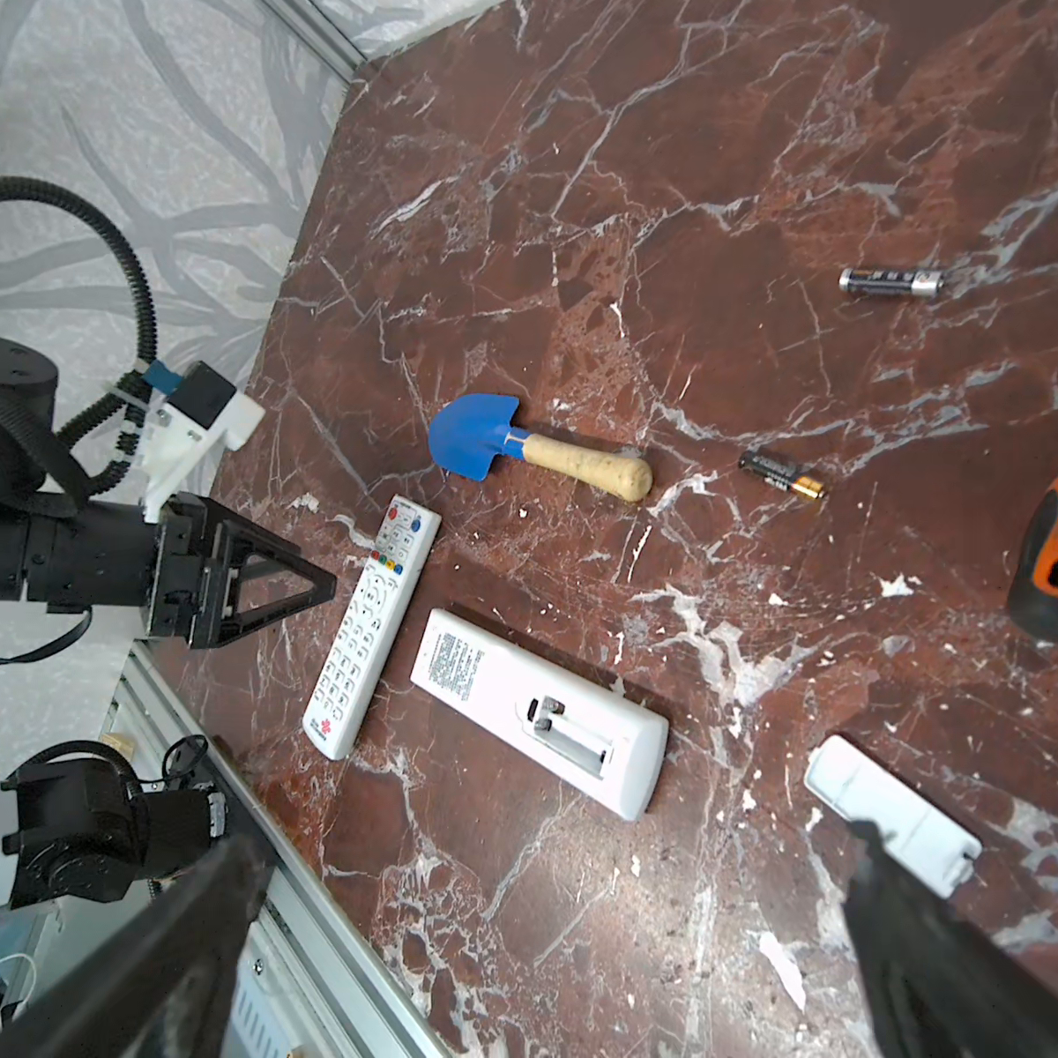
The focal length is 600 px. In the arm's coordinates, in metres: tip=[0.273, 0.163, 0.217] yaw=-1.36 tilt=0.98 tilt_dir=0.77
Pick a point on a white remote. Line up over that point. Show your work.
White remote: at (346, 681)
Going straight down, the gripper lands at: (839, 788)
Gap right in the image ≈ -0.319 m
Gap up in the image ≈ 0.059 m
Image right, in the arm's axes = (cos(yaw), sin(yaw)) = (cos(-1.36), sin(-1.36)) = (0.209, -0.978)
Image up, in the arm's axes = (-sin(yaw), cos(yaw)) = (0.978, 0.209)
Move = gap right × image right + gap up × image up = -0.319 × (0.209, -0.978) + 0.059 × (0.978, 0.209) = (-0.009, 0.324) m
New position = tip + move = (0.273, 0.163) + (-0.009, 0.324) = (0.264, 0.487) m
Length of the move = √((-0.009)² + 0.324²) = 0.324 m
Lined up before moving (within 0.02 m)? 0.324 ≥ 0.02, so no
